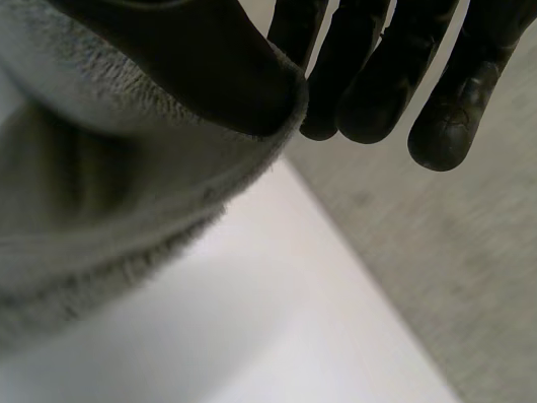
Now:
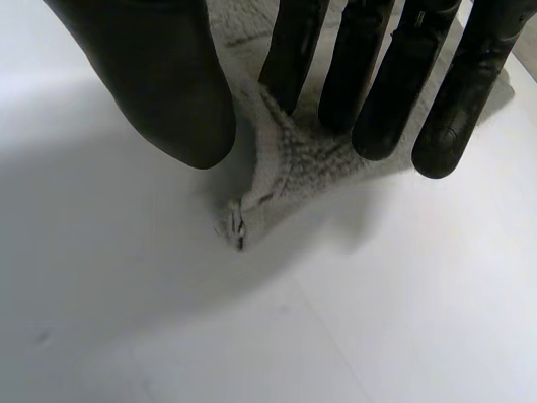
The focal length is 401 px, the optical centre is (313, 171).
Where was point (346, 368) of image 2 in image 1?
out of view
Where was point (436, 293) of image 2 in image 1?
out of view
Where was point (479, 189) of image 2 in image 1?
[230, 400]
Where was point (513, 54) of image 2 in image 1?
[331, 223]
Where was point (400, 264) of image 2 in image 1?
out of view
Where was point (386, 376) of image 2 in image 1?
out of view
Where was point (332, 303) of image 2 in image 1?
out of view
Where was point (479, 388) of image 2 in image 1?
out of view
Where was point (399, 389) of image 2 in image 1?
out of view
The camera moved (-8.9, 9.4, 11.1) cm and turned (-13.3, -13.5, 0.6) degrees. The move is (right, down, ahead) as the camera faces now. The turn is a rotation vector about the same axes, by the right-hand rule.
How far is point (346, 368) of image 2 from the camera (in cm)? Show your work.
Match in image 1: out of view, so can't triangulate
Estimated depth ≈ 13.1 cm
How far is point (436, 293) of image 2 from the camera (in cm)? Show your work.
Match in image 1: out of view, so can't triangulate
Estimated depth ≈ 17.1 cm
